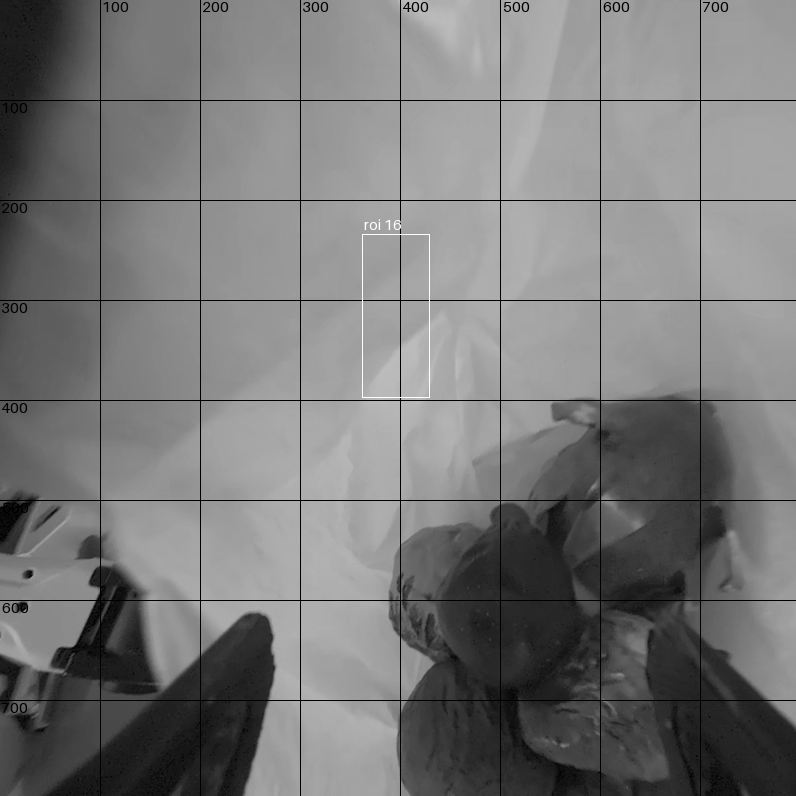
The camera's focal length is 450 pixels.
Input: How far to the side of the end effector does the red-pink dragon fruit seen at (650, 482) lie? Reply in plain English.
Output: Close to 88 mm right.
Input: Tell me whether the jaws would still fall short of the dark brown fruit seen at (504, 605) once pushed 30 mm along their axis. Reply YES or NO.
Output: YES
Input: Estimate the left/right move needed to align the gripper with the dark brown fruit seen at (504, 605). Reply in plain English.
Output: Close to 19 mm right.
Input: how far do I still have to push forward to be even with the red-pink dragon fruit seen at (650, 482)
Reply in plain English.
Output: Close to 102 mm.
